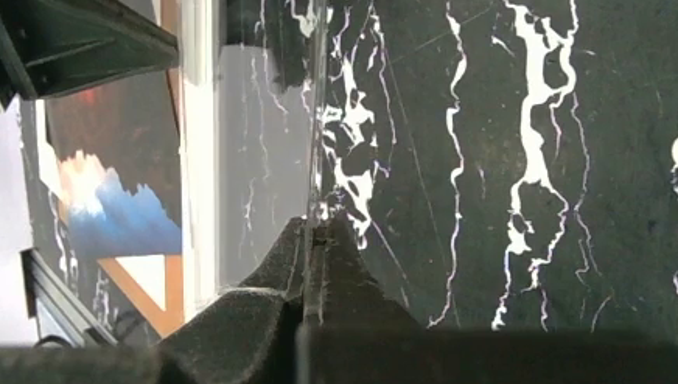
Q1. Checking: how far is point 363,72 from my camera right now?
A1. 300 mm

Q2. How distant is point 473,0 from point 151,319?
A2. 411 mm

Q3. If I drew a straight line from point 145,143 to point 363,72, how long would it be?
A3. 249 mm

